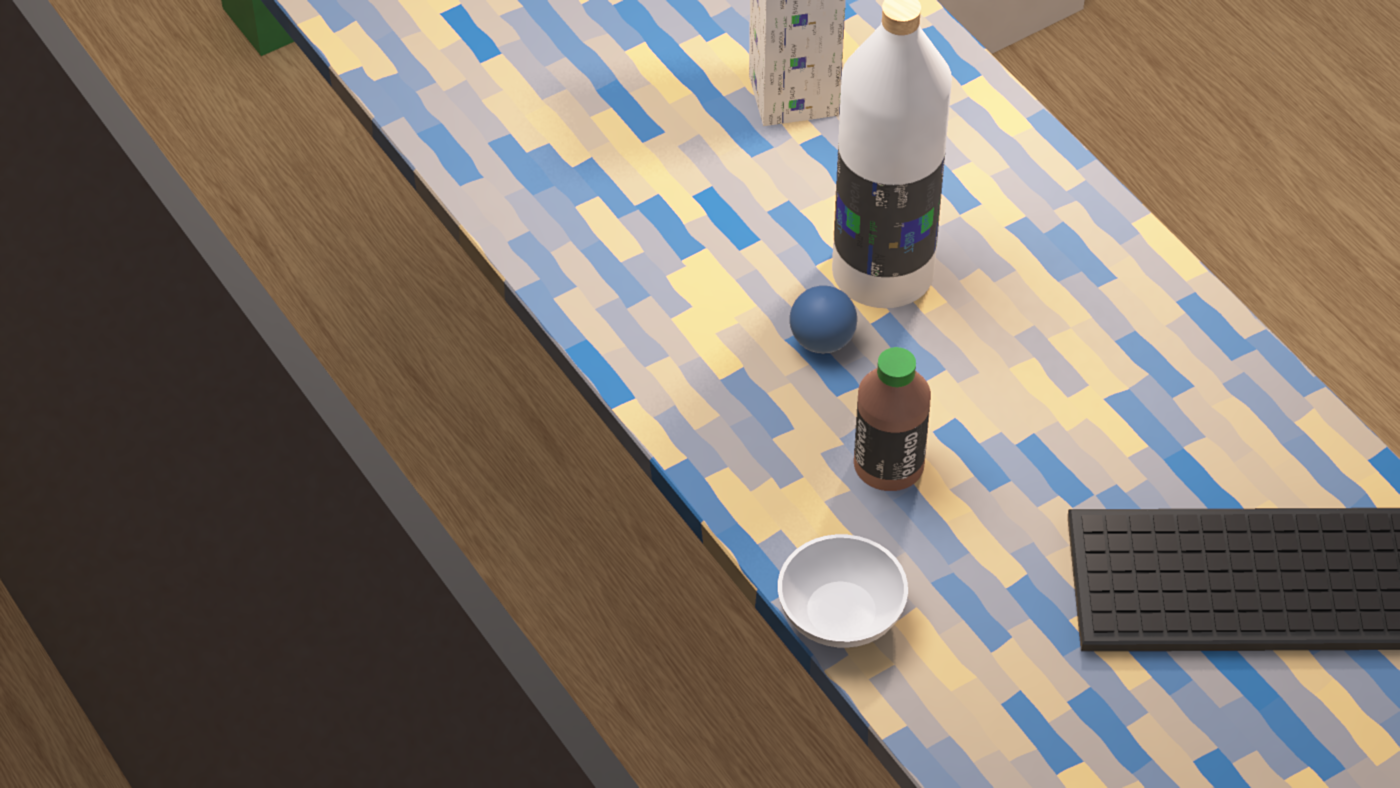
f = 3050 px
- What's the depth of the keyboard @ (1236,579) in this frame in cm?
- 239 cm
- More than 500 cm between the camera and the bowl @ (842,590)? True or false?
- false
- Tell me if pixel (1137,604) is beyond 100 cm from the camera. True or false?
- true
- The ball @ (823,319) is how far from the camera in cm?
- 251 cm
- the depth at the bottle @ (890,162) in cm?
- 245 cm
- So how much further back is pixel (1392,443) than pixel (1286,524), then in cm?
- 116 cm
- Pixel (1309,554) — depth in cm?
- 241 cm
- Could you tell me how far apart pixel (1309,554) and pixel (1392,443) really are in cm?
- 123 cm
